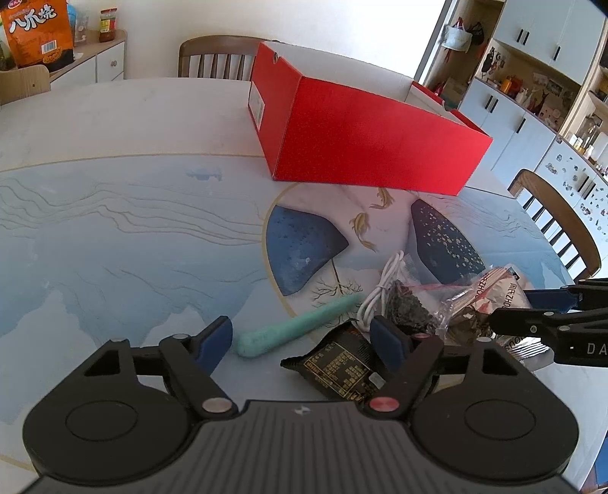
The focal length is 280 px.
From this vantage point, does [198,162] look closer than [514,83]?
Yes

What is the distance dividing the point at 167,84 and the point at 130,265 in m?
0.406

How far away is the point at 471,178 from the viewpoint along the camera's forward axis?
1.482 ft

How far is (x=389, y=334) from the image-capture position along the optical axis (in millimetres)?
114

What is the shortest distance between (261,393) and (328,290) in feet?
0.288

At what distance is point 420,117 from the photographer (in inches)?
9.58

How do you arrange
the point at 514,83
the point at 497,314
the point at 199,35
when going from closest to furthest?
the point at 497,314 → the point at 199,35 → the point at 514,83

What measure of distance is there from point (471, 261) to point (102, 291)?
342mm

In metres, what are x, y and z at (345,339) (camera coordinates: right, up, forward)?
(0.027, -0.051, 0.160)

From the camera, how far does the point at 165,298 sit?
0.164m

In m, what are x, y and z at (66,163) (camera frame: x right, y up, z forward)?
(-0.256, 0.098, 0.221)

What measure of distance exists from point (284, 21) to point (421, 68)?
2.306 meters

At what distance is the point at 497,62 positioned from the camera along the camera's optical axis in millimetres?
1678

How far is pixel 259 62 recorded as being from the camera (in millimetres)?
320

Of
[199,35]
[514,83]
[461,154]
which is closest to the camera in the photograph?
[461,154]

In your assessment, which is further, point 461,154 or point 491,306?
point 461,154

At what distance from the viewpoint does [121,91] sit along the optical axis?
36.2 centimetres

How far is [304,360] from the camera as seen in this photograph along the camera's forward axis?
0.489ft

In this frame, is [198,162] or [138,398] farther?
[198,162]

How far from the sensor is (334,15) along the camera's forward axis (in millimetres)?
841

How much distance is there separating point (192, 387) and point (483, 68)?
2.932 meters

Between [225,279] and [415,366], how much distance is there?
141mm

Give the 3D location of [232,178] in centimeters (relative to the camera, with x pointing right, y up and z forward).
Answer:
(-6.4, 7.0, 26.0)
